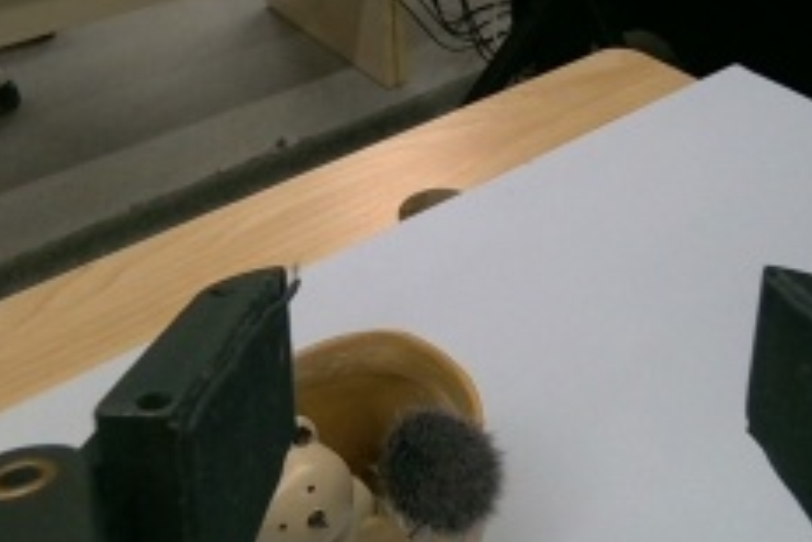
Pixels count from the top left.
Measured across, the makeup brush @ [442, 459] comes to 23 mm.
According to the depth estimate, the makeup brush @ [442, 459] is 142 mm from the camera.
